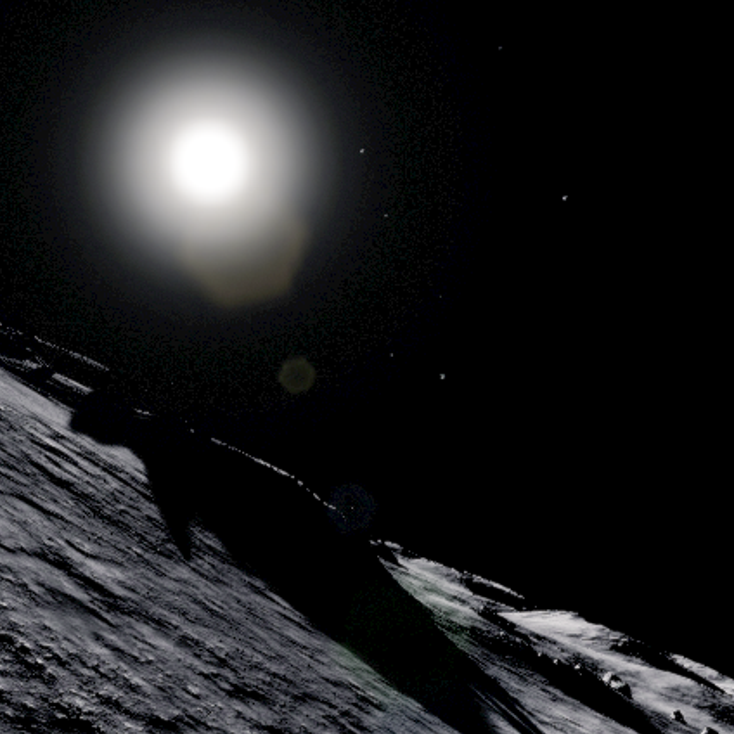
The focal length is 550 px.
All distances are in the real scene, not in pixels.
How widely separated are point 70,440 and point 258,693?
50.3ft

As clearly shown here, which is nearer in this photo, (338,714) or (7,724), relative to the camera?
(7,724)

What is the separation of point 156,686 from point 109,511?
8241 mm

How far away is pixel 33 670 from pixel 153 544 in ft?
27.2

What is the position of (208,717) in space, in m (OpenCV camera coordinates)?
(-2.21, 4.88, 6.97)

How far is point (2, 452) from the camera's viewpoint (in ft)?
43.2

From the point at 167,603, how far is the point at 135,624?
183cm

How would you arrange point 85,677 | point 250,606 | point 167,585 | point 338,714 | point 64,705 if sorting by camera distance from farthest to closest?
point 250,606 > point 167,585 > point 338,714 > point 85,677 > point 64,705

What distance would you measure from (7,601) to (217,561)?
32.6 feet

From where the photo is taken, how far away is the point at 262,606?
14.3 meters

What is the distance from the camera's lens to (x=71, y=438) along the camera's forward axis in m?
20.9

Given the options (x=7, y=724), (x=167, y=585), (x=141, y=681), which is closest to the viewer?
(x=7, y=724)

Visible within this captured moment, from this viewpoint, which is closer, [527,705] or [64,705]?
[64,705]

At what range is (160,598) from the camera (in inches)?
402

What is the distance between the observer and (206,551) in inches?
654

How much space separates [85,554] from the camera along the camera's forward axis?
999cm

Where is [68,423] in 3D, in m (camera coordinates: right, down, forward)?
(-13.75, 2.68, 24.10)

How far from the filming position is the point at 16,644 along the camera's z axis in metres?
5.87

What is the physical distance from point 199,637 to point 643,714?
56490 millimetres

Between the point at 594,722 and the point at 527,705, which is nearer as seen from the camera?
the point at 527,705

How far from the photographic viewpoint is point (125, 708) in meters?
5.97

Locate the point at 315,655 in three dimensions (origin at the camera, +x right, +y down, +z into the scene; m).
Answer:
(-1.31, 7.27, 13.00)

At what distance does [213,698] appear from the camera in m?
7.59
